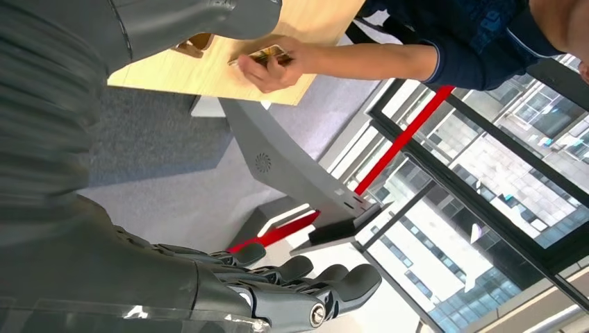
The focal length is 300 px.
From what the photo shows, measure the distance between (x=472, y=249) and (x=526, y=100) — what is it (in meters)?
1.57

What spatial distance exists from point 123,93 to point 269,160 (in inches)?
26.81

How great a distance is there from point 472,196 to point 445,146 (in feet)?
1.92

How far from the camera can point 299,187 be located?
4.364ft

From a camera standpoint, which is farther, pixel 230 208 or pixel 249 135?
pixel 230 208

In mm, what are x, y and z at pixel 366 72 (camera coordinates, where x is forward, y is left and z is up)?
(591, -144, 194)

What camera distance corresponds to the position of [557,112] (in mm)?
2687

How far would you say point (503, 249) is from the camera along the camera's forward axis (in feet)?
9.75

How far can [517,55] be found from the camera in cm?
66.6

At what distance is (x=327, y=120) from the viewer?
2976 mm

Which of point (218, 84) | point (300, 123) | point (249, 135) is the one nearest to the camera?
point (218, 84)

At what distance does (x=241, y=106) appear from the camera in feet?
4.76

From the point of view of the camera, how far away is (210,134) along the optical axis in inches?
72.87

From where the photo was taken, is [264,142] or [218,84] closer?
[218,84]

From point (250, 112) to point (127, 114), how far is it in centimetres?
55.2

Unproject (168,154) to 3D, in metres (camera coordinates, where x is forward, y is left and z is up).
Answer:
(1.736, 0.728, 0.092)

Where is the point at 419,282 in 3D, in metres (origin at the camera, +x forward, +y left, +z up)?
(3.409, -1.444, -1.291)

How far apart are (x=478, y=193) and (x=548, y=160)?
2.141ft

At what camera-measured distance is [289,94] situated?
2.075 feet

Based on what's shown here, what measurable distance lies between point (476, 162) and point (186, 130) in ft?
9.37

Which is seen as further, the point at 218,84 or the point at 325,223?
the point at 325,223

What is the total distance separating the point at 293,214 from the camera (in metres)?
3.67

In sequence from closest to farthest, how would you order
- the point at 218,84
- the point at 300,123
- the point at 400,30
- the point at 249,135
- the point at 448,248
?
the point at 218,84
the point at 400,30
the point at 249,135
the point at 300,123
the point at 448,248
